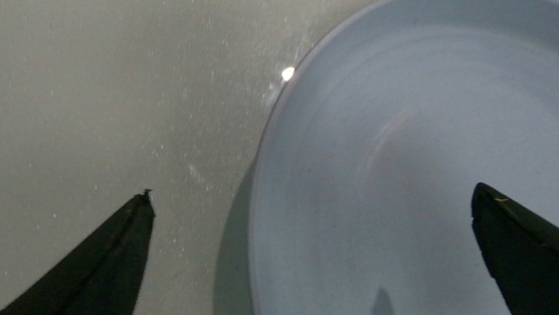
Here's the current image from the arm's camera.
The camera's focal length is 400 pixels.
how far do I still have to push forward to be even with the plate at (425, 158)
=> Roughly 52 mm ahead of the tips.
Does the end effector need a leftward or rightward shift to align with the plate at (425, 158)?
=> Right, no doubt.
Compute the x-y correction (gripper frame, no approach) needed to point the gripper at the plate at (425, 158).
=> Shift 57 mm right and 31 mm down.
